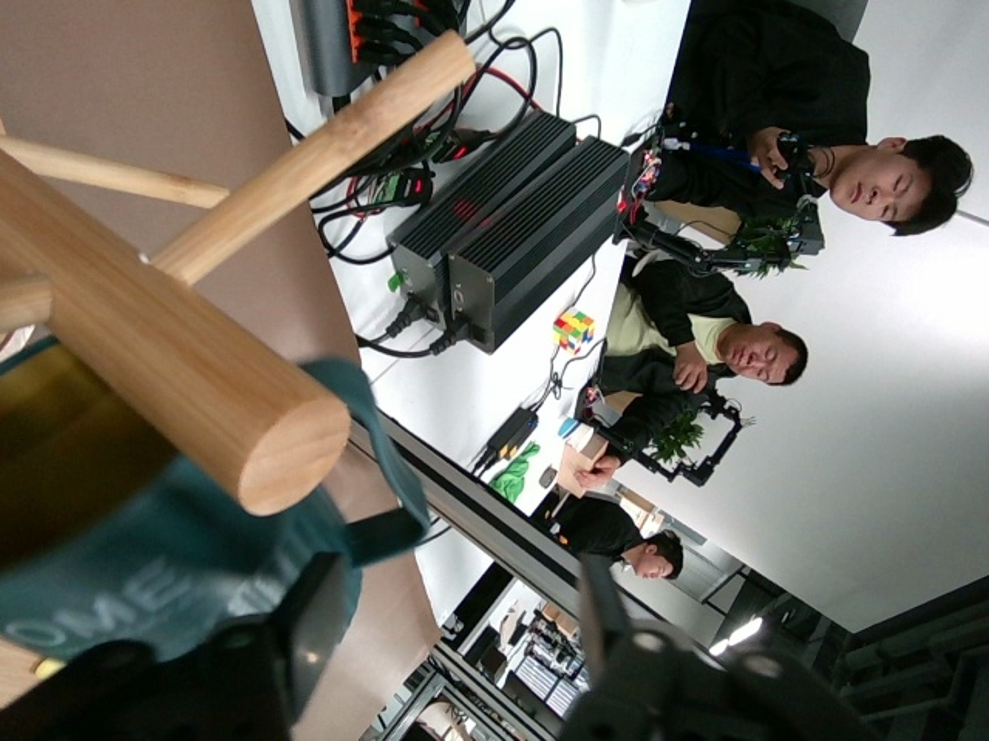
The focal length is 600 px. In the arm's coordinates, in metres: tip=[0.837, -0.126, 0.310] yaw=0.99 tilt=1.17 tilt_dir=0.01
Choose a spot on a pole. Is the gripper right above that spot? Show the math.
Pole: pixel (232, 417)
Going straight down, the gripper lands at: (348, 513)
Gap right in the image ≈ -0.014 m
Gap up in the image ≈ 0.088 m
Image right, in the arm's axes = (cos(yaw), sin(yaw)) = (cos(0.99), sin(0.99)) = (0.549, 0.836)
Image up, in the arm's axes = (-sin(yaw), cos(yaw)) = (-0.836, 0.549)
Move = gap right × image right + gap up × image up = -0.014 × (0.549, 0.836) + 0.088 × (-0.836, 0.549) = (-0.081, 0.037) m
Goal = tip + move = (0.837, -0.126) + (-0.081, 0.037) = (0.756, -0.089) m
Length of the move = √((-0.081)² + 0.037²) = 0.089 m
Lined up (within 0.02 m)? 0.089 ≥ 0.02, so no
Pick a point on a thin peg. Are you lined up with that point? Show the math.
Thin peg: pixel (319, 156)
Going straight down, the gripper lands at: (348, 513)
Gap right in the image ≈ 0.037 m, ignoring height (the point only appears left of the landing spot because of the viewpoint)
Gap up in the image ≈ 0.095 m
Image right, in the arm's axes = (cos(yaw), sin(yaw)) = (cos(0.99), sin(0.99)) = (0.549, 0.836)
Image up, in the arm's axes = (-sin(yaw), cos(yaw)) = (-0.836, 0.549)
Move = gap right × image right + gap up × image up = 0.037 × (0.549, 0.836) + 0.095 × (-0.836, 0.549) = (-0.059, 0.083) m
Goal = tip + move = (0.837, -0.126) + (-0.059, 0.083) = (0.778, -0.043) m
Length of the move = √((-0.059)² + 0.083²) = 0.102 m
Lined up (within 0.02 m)? 0.102 ≥ 0.02, so no
